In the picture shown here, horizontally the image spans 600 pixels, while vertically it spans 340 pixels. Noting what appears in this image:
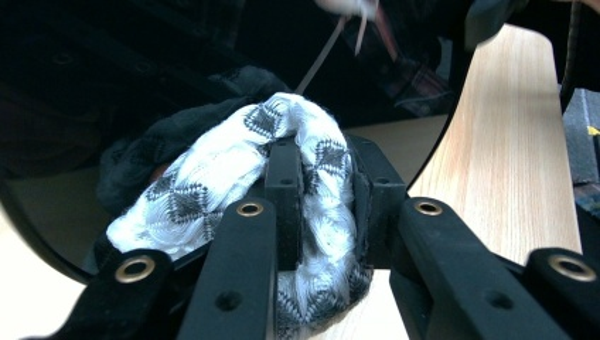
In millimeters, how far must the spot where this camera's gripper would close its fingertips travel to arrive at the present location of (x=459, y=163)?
189

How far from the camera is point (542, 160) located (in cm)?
26.3

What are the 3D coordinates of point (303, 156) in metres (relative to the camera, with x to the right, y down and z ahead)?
(0.001, -0.004, 0.093)

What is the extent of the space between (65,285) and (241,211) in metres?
0.175

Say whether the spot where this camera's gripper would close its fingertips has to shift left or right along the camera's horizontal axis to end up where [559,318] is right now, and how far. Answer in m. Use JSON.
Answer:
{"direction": "right", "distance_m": 0.036}

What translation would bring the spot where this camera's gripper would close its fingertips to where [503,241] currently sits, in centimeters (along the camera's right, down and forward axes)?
(13.4, 4.9, 10.5)

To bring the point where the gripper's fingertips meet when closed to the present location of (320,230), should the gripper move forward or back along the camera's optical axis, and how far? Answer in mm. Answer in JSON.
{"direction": "back", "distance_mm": 25}

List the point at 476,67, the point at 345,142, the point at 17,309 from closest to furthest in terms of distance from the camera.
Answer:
the point at 345,142 → the point at 17,309 → the point at 476,67

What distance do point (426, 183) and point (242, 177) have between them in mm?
192

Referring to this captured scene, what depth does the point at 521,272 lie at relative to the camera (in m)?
0.063

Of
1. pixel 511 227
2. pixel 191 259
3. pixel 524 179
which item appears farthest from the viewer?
pixel 524 179

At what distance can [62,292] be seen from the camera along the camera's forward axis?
17.7 cm

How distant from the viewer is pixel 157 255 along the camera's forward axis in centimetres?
6.2

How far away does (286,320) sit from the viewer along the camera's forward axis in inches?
3.15

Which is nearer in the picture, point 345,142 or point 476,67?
point 345,142

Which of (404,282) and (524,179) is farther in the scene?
(524,179)

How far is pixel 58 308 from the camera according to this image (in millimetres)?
172

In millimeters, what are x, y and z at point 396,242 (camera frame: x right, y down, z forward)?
(25, 19, 78)

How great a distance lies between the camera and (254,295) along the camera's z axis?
5.1cm

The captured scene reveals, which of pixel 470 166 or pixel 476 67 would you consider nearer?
pixel 470 166

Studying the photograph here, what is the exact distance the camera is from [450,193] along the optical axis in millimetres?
237

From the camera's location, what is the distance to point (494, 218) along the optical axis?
227mm

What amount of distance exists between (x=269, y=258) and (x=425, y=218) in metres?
0.037

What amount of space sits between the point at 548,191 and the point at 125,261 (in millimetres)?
298

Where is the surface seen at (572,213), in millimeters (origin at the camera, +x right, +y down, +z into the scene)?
(210, 33, 234)

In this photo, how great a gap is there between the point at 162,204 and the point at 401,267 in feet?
0.212

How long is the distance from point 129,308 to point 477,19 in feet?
0.511
